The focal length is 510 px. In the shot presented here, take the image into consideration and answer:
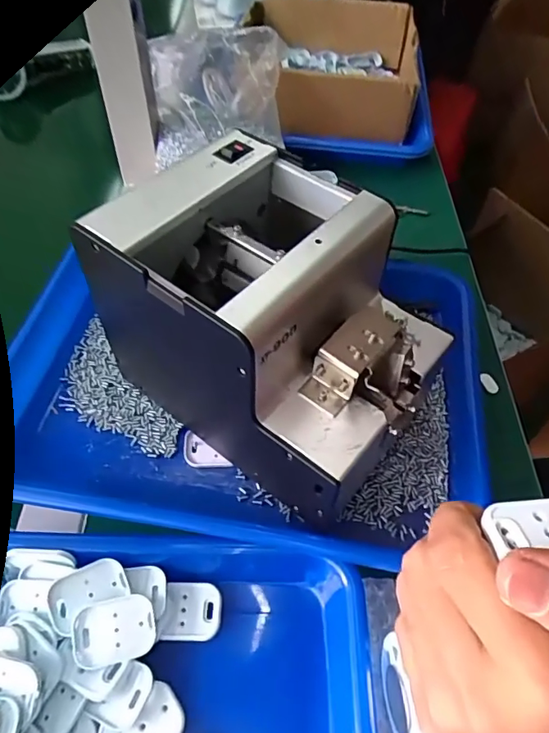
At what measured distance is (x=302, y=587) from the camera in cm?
29.6

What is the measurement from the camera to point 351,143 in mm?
515

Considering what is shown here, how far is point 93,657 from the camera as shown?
25.4cm

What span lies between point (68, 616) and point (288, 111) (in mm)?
493

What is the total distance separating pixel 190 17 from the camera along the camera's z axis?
855 millimetres

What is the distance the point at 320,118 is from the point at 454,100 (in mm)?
883

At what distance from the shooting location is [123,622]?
265 millimetres

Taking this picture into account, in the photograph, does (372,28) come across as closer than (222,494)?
No

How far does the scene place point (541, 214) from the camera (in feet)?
4.451

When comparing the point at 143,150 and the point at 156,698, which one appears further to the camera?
the point at 143,150

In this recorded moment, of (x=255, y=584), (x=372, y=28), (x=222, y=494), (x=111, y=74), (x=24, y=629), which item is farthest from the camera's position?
(x=372, y=28)

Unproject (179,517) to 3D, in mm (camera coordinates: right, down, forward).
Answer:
(-54, 87, 291)

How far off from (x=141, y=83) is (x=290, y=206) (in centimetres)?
24.1

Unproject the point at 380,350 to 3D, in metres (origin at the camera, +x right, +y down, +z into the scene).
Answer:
(0.056, -0.008, 0.269)

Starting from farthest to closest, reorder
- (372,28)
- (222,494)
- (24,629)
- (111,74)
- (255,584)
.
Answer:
(372,28), (111,74), (222,494), (255,584), (24,629)

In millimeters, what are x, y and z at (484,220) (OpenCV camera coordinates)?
(427, -297, 1033)

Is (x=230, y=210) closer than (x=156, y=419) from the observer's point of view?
Yes

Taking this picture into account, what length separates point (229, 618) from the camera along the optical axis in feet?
0.939

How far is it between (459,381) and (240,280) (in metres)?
0.192

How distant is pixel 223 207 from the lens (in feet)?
0.941

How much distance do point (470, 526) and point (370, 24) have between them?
66.5 cm

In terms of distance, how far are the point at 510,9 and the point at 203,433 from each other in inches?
60.27

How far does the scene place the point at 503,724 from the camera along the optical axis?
0.517 ft
